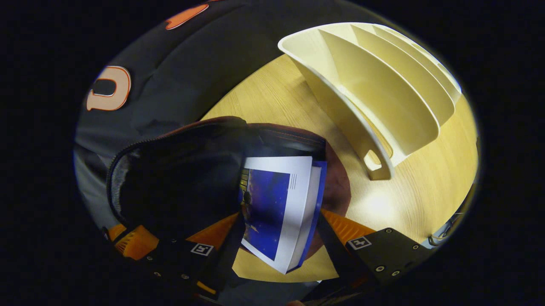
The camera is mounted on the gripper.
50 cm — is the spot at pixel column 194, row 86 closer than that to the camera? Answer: Yes
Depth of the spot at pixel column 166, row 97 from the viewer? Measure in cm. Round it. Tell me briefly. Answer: Approximately 29 cm.
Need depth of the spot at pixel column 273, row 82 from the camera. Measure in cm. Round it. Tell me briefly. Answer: The spot at pixel column 273, row 82 sits about 36 cm away.
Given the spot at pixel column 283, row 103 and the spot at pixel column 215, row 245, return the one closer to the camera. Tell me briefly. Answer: That would be the spot at pixel column 215, row 245.
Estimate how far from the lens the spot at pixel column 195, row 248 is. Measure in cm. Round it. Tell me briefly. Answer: It's 6 cm away.
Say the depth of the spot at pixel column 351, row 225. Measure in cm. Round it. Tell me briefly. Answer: Its depth is about 9 cm.
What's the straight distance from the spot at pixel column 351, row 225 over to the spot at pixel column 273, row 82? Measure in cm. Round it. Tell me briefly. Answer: Roughly 42 cm.
